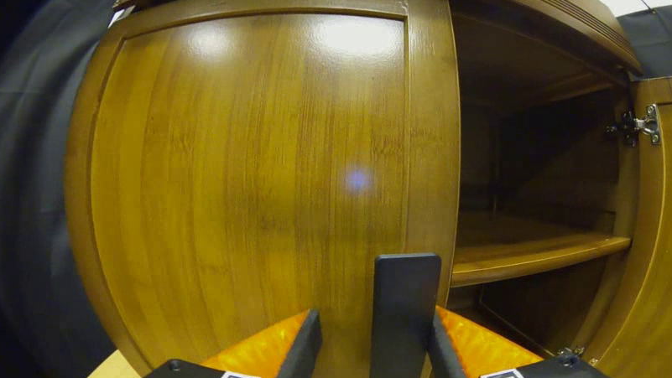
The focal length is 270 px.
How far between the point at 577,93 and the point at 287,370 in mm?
426

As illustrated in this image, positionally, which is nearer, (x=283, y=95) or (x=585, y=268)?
(x=283, y=95)

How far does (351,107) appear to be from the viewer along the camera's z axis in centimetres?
13.4

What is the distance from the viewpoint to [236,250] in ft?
0.451

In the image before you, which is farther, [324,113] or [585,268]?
[585,268]

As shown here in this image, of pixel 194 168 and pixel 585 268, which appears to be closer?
pixel 194 168

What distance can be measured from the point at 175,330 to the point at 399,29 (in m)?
0.269

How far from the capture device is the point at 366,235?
0.142m

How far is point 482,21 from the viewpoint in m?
0.144

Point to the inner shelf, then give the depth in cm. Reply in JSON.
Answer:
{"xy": [528, 251], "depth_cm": 19.0}

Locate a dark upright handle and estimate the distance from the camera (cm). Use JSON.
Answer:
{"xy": [404, 330], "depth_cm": 11.3}

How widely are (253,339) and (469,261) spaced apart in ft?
0.537

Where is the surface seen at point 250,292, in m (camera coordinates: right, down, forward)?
(-0.051, 0.068, 0.141)

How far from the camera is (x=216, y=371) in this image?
0.215 feet

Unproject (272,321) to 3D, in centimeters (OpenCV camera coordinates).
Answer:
(-4.1, 9.1, 14.3)

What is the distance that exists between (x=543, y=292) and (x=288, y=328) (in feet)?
1.399

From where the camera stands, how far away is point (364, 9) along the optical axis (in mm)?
126

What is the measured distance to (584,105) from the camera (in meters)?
0.230

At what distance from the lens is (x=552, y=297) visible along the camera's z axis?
0.288 meters
